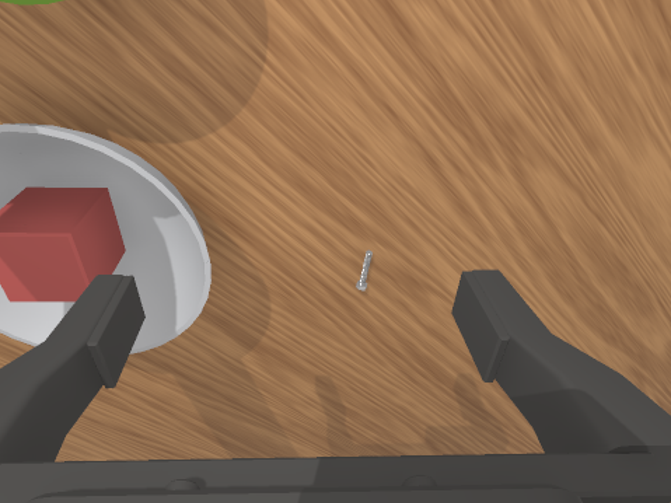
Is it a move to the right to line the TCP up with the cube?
no
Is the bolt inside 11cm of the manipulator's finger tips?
no
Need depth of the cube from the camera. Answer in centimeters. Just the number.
17.6
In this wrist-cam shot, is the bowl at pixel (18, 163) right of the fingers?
no
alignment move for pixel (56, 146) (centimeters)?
left by 11.8, up by 0.1
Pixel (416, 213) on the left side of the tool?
no
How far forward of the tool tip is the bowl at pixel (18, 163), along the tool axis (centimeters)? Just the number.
10.4
